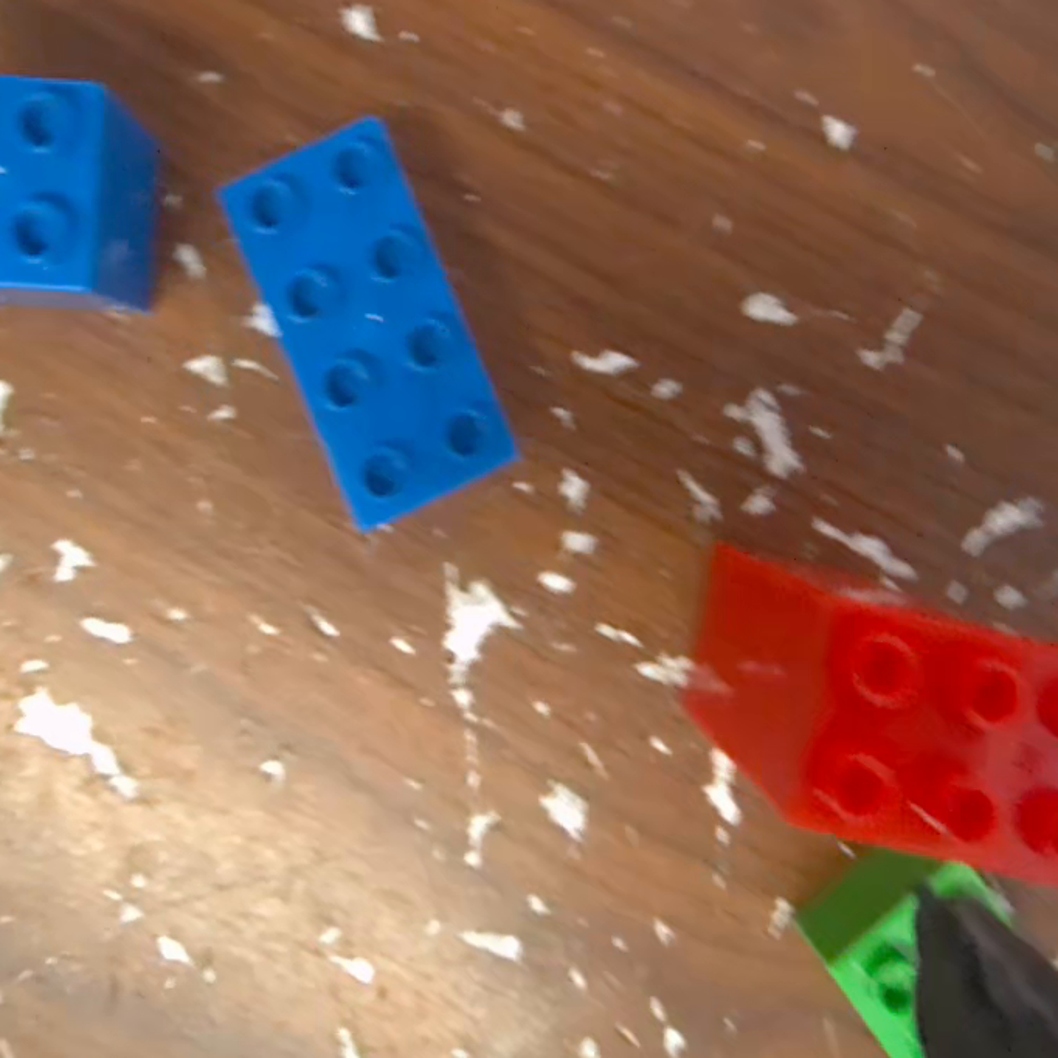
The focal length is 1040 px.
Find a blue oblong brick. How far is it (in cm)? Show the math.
Pixel: (365, 321)
Edges: (296, 150), (441, 496)
Size in pixels = √((441 − 296)² + (496 − 150)²) = 375 px
True size ≈ 6.4 cm
Depth = focal length × true size / size in pixels = 1040 × 6.4 / 375 = 17.7 cm
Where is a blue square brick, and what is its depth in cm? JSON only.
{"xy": [22, 196], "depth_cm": 16.8}
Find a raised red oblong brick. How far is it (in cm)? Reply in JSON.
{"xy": [1004, 750], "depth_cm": 14.9}
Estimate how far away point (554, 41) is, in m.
0.21
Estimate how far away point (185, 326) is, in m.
0.21
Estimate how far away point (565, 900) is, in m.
0.21
